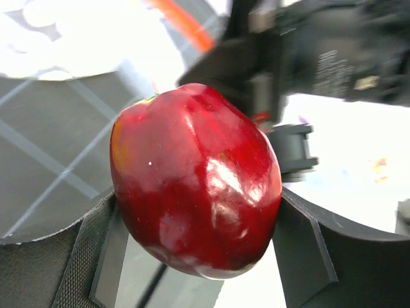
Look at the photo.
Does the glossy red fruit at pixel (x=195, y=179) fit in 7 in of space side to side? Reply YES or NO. YES.
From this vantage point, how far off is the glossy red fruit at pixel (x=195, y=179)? ~3.4 in.
